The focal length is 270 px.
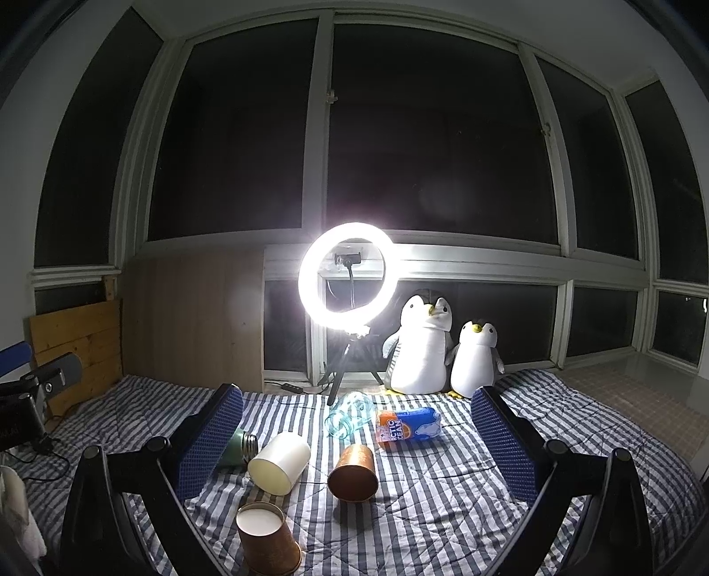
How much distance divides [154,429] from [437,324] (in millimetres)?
787

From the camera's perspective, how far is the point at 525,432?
0.072m

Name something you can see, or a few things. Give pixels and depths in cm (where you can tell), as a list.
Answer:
- clear jar [349, 414]
- blue-orange can [408, 426]: 49.8 cm

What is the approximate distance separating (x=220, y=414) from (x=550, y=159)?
1.298 meters

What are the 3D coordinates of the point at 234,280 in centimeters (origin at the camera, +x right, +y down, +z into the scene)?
(-35.4, -7.6, 74.2)

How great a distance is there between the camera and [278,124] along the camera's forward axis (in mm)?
748

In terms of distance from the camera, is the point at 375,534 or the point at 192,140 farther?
the point at 192,140

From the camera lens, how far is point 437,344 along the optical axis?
29.23 inches

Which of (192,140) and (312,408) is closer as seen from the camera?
(312,408)

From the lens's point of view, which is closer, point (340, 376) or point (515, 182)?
point (340, 376)

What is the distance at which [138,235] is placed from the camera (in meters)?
0.762

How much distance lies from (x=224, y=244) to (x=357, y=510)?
788 mm

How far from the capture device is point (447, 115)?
776 millimetres

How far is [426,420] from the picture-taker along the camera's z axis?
1.641 ft

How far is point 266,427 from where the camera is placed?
557 mm

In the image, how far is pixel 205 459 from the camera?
7.3 cm

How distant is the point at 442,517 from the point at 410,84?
1.228 metres

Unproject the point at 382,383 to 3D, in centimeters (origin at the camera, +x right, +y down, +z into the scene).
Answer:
(8.4, 24.1, 83.3)
